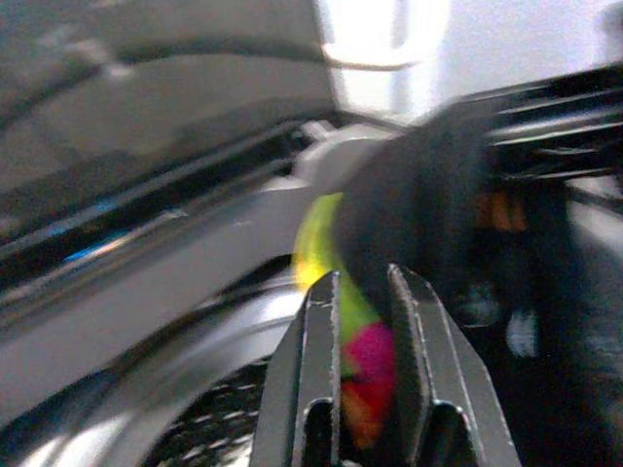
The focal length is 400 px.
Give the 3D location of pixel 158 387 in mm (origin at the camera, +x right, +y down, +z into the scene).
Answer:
(-142, 142, 361)

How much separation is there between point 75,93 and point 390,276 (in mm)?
243

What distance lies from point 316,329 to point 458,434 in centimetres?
3.1

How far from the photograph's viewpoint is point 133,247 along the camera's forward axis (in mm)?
263

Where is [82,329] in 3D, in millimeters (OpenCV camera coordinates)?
(-151, 63, 258)

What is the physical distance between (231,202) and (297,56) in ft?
0.439

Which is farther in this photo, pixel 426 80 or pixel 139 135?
pixel 426 80

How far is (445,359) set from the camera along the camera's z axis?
72 mm

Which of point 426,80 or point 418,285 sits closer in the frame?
point 418,285

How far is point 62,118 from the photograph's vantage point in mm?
245

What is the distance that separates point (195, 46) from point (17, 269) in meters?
0.185

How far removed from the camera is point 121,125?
26.6 centimetres

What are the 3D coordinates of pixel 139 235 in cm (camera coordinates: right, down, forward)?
(-11.9, 0.2, 27.1)

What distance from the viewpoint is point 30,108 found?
234 mm

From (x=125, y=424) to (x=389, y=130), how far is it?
1.100 feet

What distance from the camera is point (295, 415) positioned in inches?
2.63

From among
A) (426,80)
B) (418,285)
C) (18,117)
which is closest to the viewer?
(418,285)

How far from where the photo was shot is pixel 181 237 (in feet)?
0.929

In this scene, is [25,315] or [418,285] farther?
[25,315]

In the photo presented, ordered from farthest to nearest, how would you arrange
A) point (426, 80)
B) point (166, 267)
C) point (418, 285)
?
1. point (426, 80)
2. point (166, 267)
3. point (418, 285)

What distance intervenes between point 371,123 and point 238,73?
113 mm

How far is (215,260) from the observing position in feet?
1.023

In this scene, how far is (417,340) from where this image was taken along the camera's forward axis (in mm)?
76
